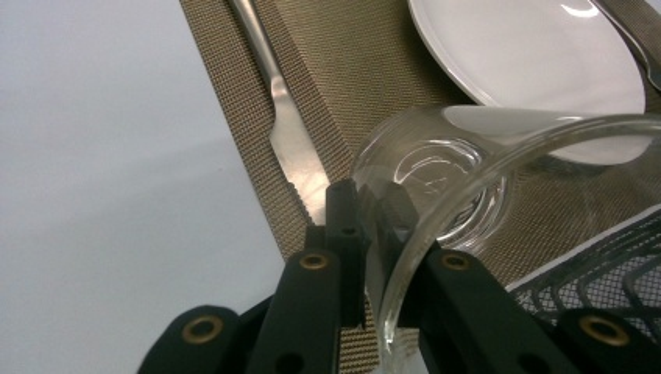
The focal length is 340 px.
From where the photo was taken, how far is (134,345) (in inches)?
4.93

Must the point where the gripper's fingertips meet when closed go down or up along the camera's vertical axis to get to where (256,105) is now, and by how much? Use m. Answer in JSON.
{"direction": "up", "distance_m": 0.051}

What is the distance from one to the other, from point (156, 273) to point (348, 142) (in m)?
0.112

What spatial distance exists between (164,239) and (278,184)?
0.055 metres

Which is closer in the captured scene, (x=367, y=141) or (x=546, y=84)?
(x=367, y=141)

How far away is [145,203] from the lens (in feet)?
0.478

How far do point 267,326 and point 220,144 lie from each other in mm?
127

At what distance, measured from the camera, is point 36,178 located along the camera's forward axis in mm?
138

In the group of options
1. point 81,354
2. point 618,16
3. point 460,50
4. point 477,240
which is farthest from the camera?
point 618,16

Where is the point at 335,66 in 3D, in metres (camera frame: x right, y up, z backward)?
(0.003, 0.074, -0.207)

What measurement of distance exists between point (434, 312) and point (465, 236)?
0.108 m

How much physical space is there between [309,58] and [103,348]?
0.569 ft

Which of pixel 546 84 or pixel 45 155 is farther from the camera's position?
pixel 546 84

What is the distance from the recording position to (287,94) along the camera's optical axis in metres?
0.182

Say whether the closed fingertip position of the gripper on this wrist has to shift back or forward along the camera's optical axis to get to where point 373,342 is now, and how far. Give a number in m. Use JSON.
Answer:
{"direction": "forward", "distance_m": 0.030}

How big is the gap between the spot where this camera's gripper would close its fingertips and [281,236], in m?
0.055

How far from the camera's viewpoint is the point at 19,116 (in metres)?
0.146

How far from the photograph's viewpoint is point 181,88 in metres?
0.172

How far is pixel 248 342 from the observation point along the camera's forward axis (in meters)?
0.064

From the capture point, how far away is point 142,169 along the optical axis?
0.151m

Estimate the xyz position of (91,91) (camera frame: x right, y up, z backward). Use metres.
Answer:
(-0.113, 0.045, -0.159)

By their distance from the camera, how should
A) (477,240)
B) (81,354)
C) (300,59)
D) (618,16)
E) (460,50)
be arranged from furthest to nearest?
(618,16)
(460,50)
(300,59)
(477,240)
(81,354)

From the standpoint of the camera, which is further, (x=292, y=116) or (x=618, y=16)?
(x=618, y=16)

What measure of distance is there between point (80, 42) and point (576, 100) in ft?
1.044

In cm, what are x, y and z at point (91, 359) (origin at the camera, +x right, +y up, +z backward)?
(-8.6, -6.2, -12.0)

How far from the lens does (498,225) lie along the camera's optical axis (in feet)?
0.572

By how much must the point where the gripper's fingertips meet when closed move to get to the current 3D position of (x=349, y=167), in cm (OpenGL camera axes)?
(0.1, 1.8, -6.7)
